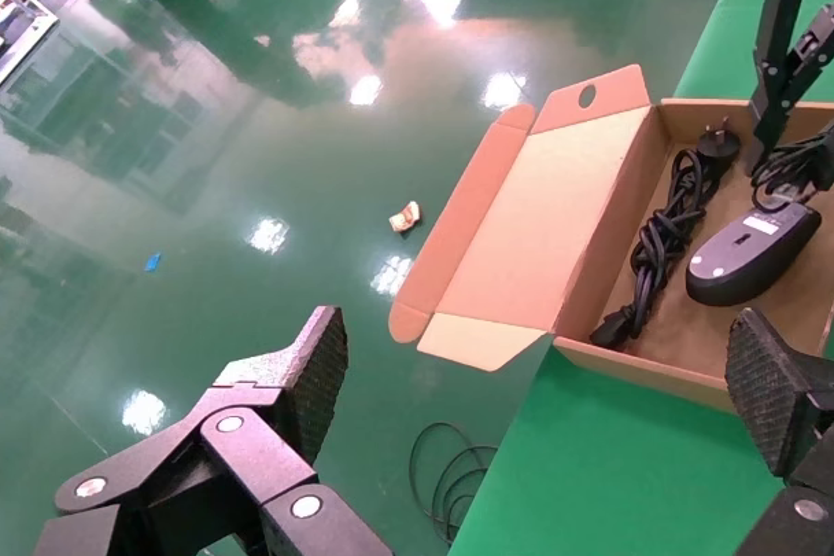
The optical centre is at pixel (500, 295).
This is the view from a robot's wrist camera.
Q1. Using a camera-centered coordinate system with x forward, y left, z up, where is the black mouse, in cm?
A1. [42.0, -17.0, 3.0]

